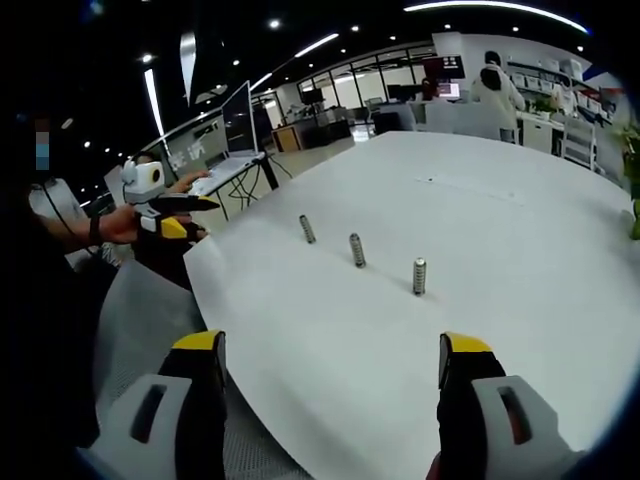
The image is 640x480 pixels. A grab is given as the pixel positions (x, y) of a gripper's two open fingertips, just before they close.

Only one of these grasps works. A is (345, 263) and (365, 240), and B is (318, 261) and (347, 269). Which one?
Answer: A

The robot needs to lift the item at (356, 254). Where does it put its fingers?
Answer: [[342, 249], [374, 254]]

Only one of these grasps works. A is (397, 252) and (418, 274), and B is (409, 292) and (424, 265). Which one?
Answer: B

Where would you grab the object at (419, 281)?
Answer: [[411, 263], [427, 295]]

